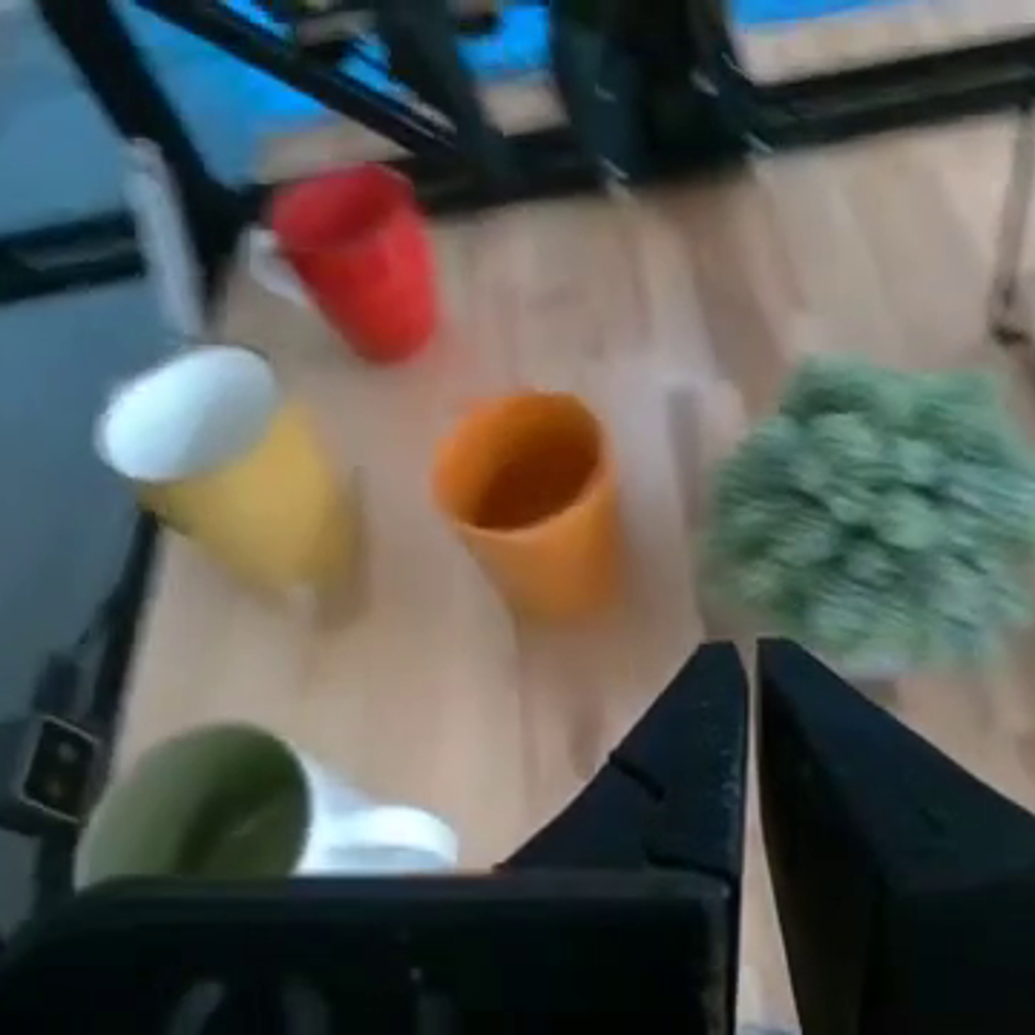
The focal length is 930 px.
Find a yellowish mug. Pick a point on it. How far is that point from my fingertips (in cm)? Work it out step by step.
Where the fingertips would meet: pixel (746, 678), depth: about 10.9 cm
Yellowish mug: pixel (211, 441), depth: about 47.0 cm
Forward = object depth - fingertip depth = 47.0 - 10.9 = 36.1 cm
Right of the fingertips: about -23.6 cm
Down from the fingertips: about -5.8 cm
Distance = sqrt(forward^2 + right^2 + down^2) = sqrt(36.1^2 + (-23.6)^2 + (-5.8)^2) = 43.5 cm
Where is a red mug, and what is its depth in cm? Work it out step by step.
Position in the image: (343, 257)
Edge pixels: (320, 312), (409, 189)
Apparent span = sqrt((409 - 320)^2 + (312 - 189)^2) = 152 px
Physical span: about 9.3 cm
Distance from the camera = focal length * physical span / apparent span = 930 * 9.3 / 152 = 56.9 cm
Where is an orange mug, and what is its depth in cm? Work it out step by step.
Position in the image: (521, 478)
Edge pixels: (514, 394), (539, 617)
Apparent span = sqrt((539 - 514)^2 + (617 - 394)^2) = 224 px
Physical span: about 11.2 cm
Distance from the camera = focal length * physical span / apparent span = 930 * 11.2 / 224 = 46.5 cm
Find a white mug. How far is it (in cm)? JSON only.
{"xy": [228, 806], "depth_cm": 41.2}
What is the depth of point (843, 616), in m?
0.36
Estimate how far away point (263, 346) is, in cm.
65.6
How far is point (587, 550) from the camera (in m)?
0.44
